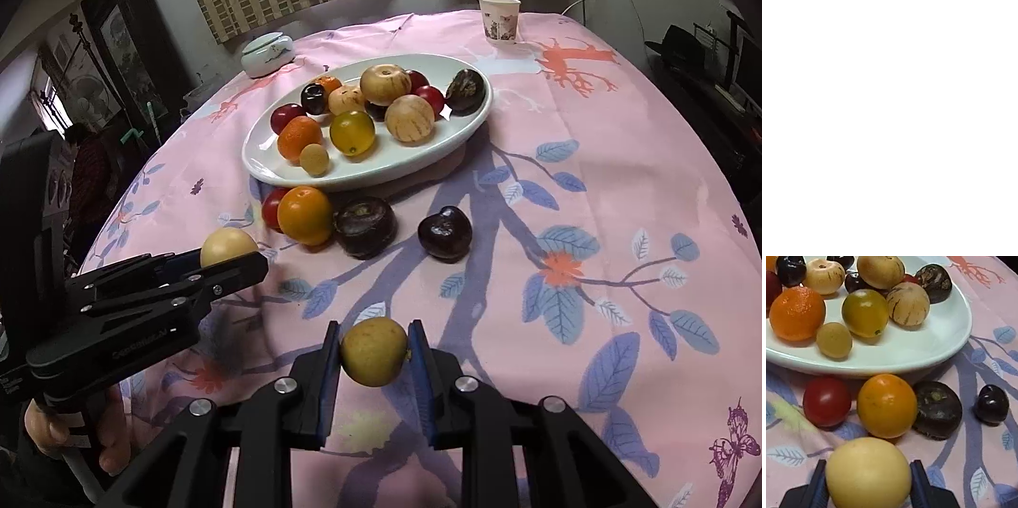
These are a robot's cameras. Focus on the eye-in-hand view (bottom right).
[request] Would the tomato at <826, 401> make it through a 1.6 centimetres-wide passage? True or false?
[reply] False.
